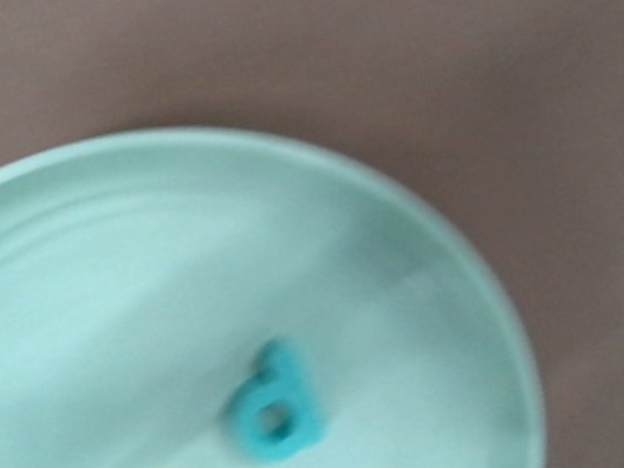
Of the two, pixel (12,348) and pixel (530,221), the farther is pixel (530,221).
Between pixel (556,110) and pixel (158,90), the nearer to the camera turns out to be pixel (158,90).
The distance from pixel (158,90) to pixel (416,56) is 70 mm.
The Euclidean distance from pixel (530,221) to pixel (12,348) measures 150 mm.
